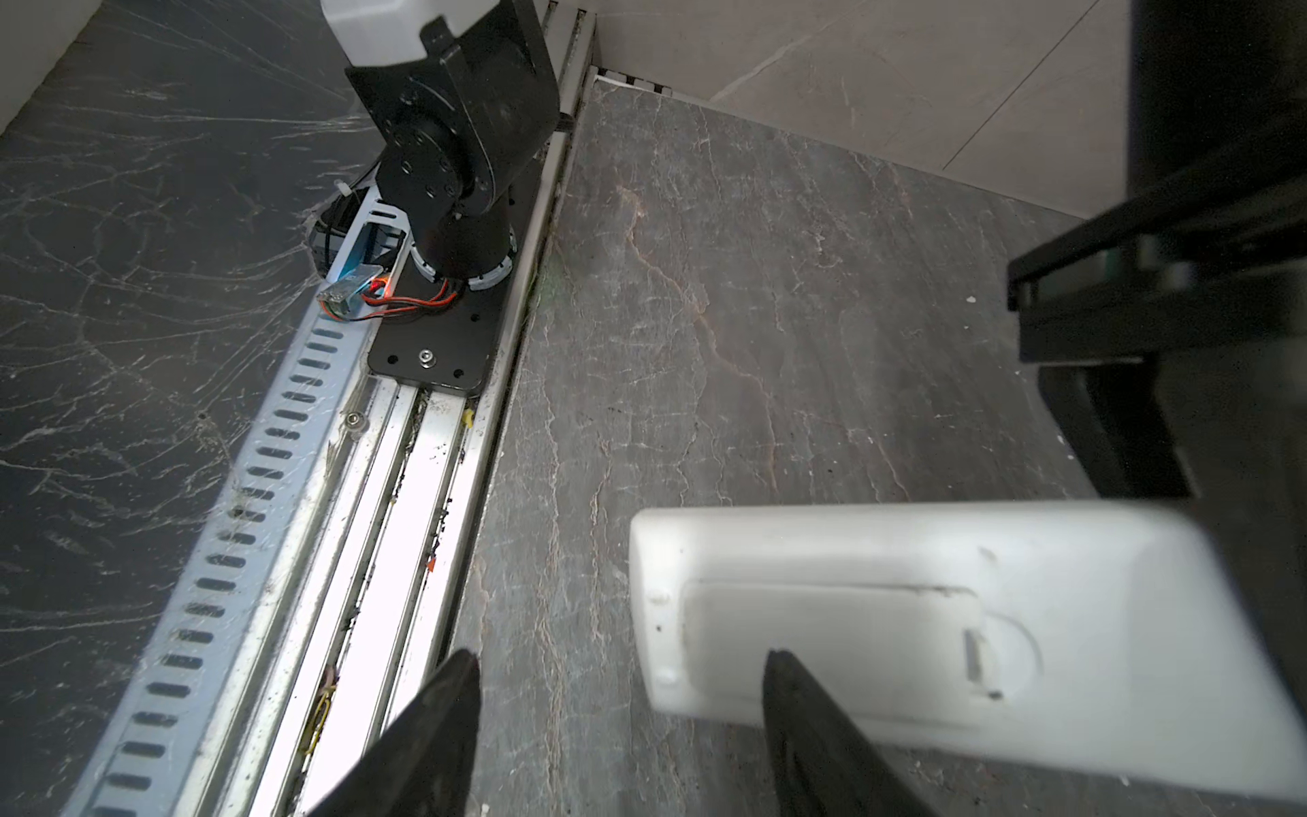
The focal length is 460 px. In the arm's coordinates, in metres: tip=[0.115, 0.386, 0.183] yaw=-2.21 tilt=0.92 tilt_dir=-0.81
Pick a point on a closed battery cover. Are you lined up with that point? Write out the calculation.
Closed battery cover: pixel (828, 621)
Spot straight below the gripper: (554, 650)
Offset right in the picture: about 0.043 m
Offset up in the picture: about 0.008 m
Picture right, in the arm's axes = (cos(yaw), sin(yaw)) = (cos(-2.21), sin(-2.21)) = (-0.597, -0.803)
Picture up, in the arm's axes = (-sin(yaw), cos(yaw)) = (0.803, -0.597)
Move = offset right * picture right + offset up * picture up = 0.043 * (-0.597, -0.803) + 0.008 * (0.803, -0.597) = (-0.019, -0.039) m
Goal = tip + move = (0.115, 0.386) + (-0.019, -0.039) = (0.096, 0.347) m
Length of the move = sqrt((-0.019)^2 + (-0.039)^2) = 0.043 m
Lined up (within 0.02 m)? 0.043 >= 0.02, so no
